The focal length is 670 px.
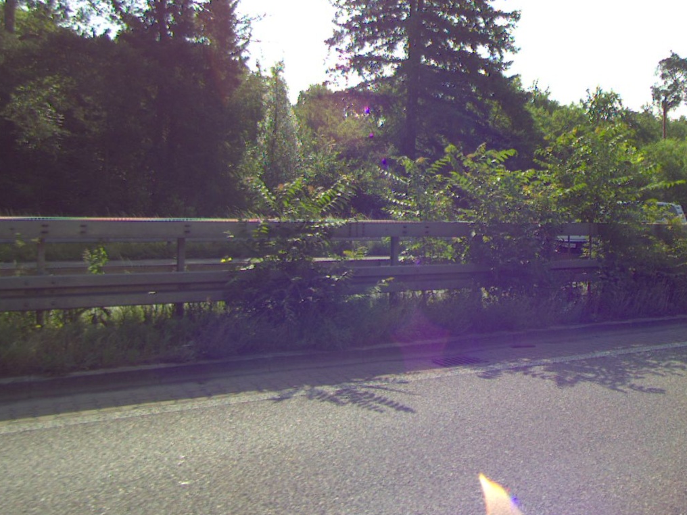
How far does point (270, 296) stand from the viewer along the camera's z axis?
708 cm

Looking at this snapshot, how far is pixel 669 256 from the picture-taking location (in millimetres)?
9876

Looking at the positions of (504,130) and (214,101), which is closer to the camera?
(214,101)

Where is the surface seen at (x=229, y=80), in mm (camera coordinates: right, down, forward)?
(-6229, -9408, 36821)

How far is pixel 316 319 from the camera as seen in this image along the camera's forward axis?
23.0 ft

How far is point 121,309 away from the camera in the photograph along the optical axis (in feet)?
23.7

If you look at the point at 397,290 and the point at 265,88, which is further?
the point at 265,88

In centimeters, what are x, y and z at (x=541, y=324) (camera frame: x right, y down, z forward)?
(248, 80, 820)

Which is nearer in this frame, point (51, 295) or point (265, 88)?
point (51, 295)

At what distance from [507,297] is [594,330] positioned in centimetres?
125

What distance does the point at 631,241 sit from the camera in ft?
31.6

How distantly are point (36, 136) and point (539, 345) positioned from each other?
27746mm

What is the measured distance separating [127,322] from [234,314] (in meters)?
1.03

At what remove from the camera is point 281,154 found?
3971 centimetres

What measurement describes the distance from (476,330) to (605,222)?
3.33 meters

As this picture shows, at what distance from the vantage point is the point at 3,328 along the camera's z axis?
6001 mm

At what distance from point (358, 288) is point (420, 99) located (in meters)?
35.2

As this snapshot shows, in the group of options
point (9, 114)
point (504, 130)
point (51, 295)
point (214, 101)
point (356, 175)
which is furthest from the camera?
point (356, 175)

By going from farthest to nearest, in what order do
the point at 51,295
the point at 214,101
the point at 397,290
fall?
1. the point at 214,101
2. the point at 397,290
3. the point at 51,295

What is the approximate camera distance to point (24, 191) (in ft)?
96.0

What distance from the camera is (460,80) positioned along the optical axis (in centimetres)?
3598

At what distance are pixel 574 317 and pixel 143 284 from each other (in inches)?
206

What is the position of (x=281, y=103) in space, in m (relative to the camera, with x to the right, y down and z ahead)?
(-3.37, -8.21, 36.84)
